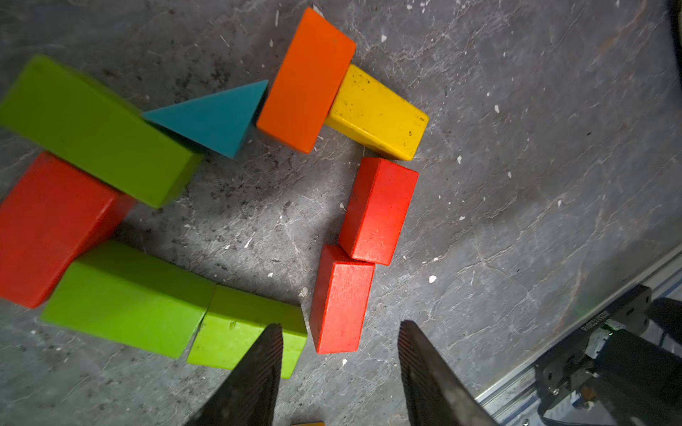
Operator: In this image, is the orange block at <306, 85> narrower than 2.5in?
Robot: Yes
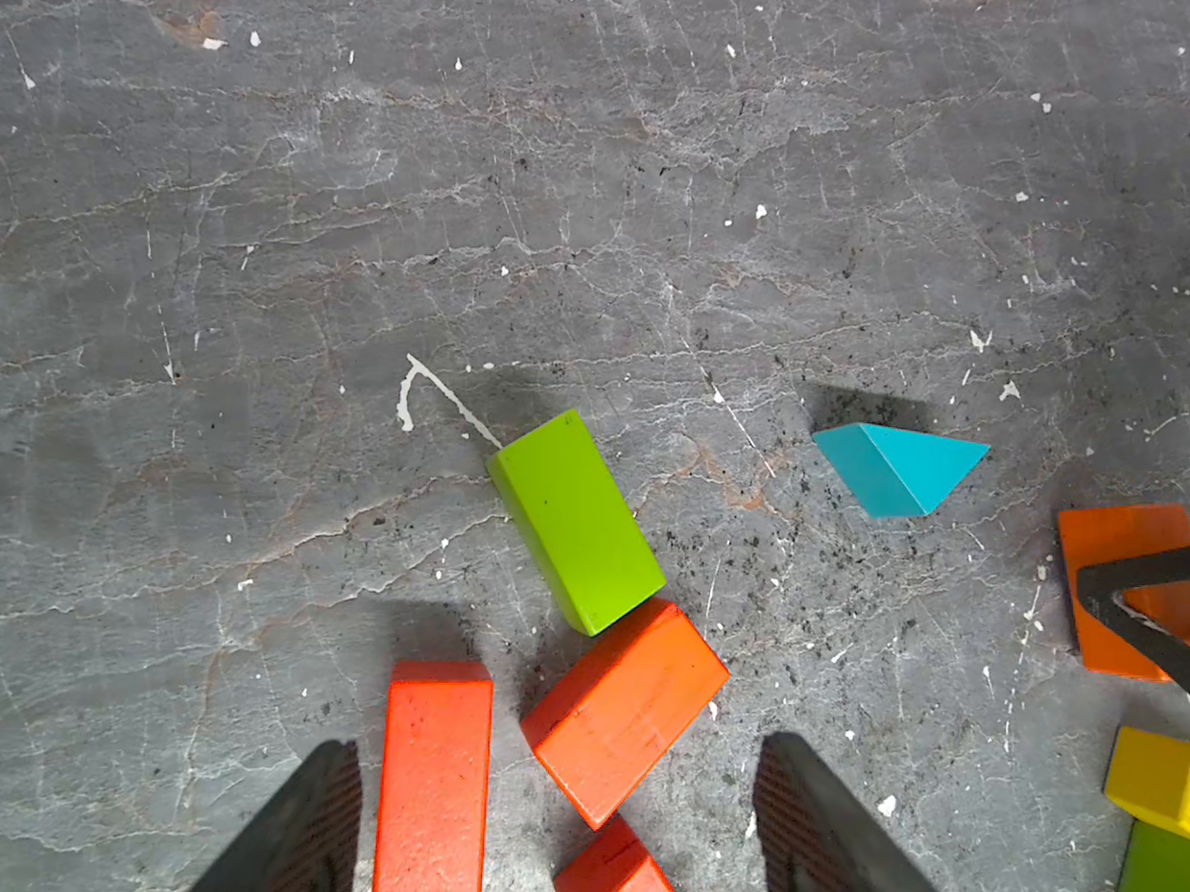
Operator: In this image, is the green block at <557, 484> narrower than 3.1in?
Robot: Yes
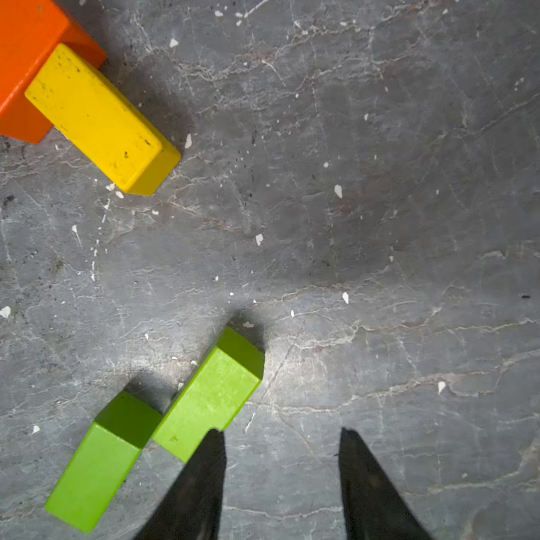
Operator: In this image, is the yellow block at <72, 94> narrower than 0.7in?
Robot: No
